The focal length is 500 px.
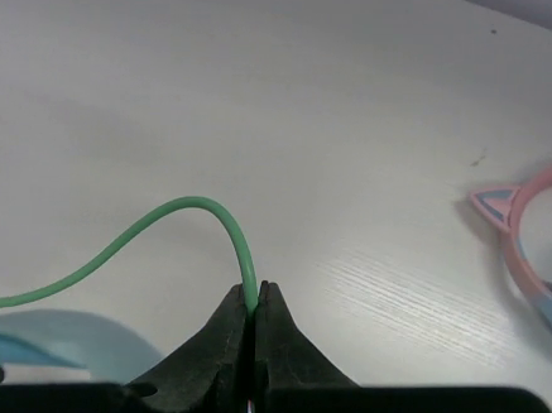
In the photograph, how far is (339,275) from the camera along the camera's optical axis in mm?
468

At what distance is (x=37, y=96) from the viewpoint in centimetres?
52.8

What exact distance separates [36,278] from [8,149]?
0.141m

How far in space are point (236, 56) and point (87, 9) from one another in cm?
17.9

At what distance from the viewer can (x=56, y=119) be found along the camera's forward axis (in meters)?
0.519

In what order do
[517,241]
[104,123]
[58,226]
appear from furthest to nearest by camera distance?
[104,123] > [58,226] > [517,241]

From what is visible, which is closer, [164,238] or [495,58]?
[164,238]

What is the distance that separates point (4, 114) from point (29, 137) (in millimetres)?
40

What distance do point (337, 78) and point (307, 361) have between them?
1.596 ft

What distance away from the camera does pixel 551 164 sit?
509 mm

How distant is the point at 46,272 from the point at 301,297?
0.792ft

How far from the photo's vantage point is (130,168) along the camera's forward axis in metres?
0.502

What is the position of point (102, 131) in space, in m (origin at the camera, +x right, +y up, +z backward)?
(-0.178, 0.076, -0.515)

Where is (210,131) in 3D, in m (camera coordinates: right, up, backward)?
(-0.068, 0.076, -0.517)

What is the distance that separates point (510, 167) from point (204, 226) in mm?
315

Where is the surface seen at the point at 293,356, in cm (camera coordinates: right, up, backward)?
(0.3, -2.7, -8.8)

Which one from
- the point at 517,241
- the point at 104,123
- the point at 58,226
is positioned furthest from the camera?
the point at 104,123

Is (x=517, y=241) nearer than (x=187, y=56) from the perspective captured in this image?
Yes

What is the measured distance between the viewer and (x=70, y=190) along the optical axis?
49.3cm

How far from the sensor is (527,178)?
0.504 meters

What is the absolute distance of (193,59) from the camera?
1.789 feet

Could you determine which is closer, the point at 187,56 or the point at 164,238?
the point at 164,238

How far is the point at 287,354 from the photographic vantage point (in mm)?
89
